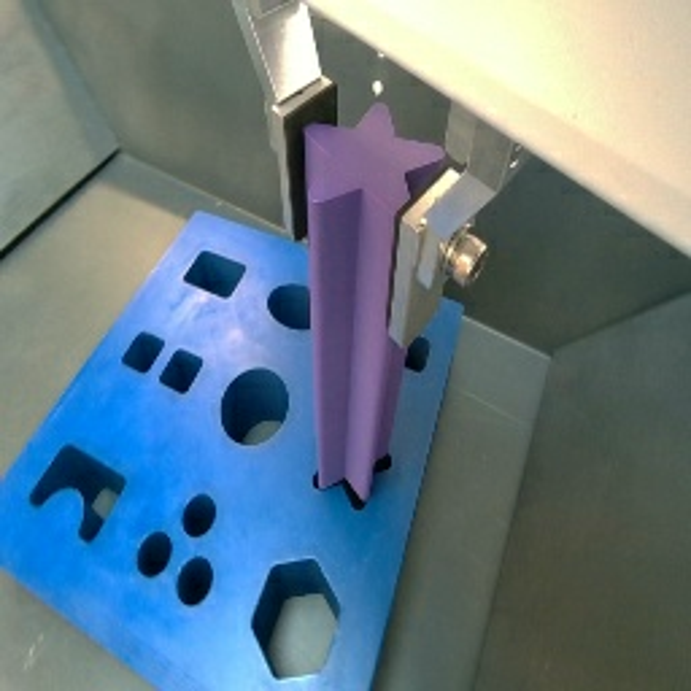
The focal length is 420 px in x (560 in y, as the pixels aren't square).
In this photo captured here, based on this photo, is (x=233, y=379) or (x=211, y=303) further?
(x=211, y=303)

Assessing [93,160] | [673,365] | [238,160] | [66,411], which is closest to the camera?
[673,365]

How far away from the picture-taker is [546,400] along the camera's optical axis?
304 millimetres

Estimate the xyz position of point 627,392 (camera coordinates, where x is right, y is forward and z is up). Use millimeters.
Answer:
(178, 257, -22)

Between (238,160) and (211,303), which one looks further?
(238,160)

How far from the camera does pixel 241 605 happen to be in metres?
0.209

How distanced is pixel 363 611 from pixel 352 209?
15.2 centimetres

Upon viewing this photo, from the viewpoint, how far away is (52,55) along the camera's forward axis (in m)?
0.462

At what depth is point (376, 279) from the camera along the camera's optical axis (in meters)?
0.134

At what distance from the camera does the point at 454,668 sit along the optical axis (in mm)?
237

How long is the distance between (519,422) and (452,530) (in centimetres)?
8.4

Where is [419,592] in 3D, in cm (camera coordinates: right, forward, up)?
(5.0, 25.6, -11.4)

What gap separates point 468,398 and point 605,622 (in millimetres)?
143

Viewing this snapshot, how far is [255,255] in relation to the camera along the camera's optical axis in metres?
0.329

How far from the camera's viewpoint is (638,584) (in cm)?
19.5

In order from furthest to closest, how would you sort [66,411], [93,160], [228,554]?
[93,160] → [66,411] → [228,554]

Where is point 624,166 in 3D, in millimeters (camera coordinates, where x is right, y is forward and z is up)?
(44, 64, 21)

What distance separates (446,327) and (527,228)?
85 mm

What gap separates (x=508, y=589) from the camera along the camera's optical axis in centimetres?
24.3

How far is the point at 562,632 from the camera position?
20.7 centimetres

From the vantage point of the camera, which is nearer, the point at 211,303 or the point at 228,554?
the point at 228,554

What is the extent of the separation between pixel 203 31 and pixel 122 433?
0.903 ft

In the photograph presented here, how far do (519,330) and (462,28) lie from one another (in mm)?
293
